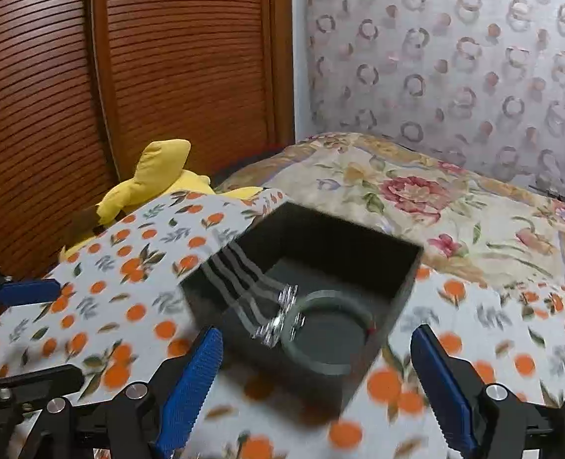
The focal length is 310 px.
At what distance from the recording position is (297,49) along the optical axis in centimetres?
197.2

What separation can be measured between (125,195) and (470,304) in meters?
0.591

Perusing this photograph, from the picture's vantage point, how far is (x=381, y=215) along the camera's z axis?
2.806 feet

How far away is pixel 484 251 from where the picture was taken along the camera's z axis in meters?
0.698

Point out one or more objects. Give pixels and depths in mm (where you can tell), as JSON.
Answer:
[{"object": "silver hairpin", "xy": [263, 299], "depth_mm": 234}, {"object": "green bangle", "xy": [326, 339]}]

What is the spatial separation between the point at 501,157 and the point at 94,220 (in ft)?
6.731

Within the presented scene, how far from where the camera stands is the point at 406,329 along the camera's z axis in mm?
214

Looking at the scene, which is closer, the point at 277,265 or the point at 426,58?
the point at 277,265

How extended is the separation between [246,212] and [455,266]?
548mm

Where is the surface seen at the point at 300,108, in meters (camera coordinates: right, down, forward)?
(0.123, -0.942, 2.242)

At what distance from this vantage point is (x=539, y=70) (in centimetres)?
110.7

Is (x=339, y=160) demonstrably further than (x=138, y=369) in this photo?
Yes

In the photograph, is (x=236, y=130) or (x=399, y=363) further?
(x=236, y=130)

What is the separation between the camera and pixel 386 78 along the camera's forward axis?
1.752 meters

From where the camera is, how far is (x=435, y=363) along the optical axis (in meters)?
0.083

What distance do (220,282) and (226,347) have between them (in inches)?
1.87

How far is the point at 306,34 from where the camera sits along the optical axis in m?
1.895

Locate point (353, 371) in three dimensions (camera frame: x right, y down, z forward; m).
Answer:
(0.033, 0.069, 0.135)
